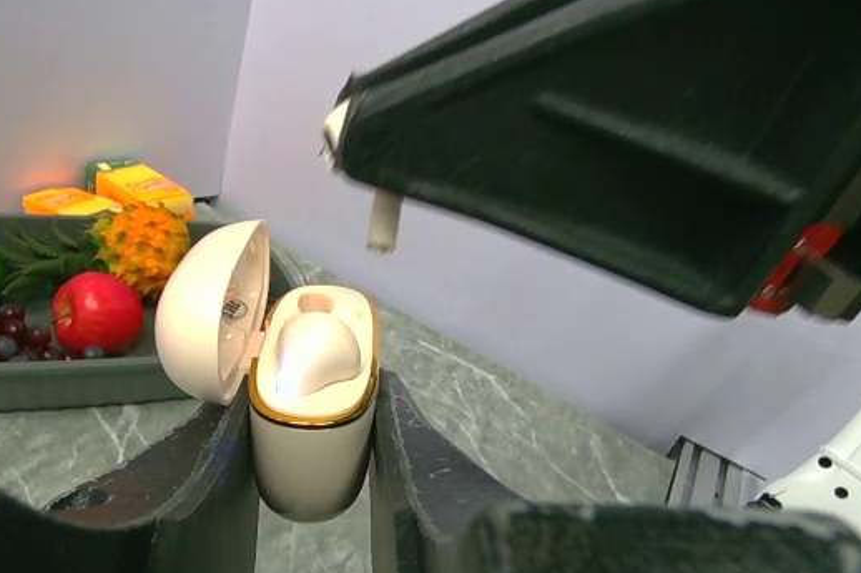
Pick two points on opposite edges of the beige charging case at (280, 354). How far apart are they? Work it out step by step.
Actual size ≈ 5.0 cm
Opposite edges: (196, 244), (366, 465)
Apparent size = sqrt((366 - 196)^2 + (465 - 244)^2) = 279 px
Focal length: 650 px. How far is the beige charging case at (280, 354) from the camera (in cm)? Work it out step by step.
Distance = focal length * actual size / apparent size = 650 * 5.0 / 279 = 11.6 cm
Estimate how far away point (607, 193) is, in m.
0.12
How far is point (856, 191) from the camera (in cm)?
11.3
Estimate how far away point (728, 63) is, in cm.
10.9
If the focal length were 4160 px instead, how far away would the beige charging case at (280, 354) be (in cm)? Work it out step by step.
Distance = focal length * actual size / apparent size = 4160 * 5.0 / 279 = 74.6 cm
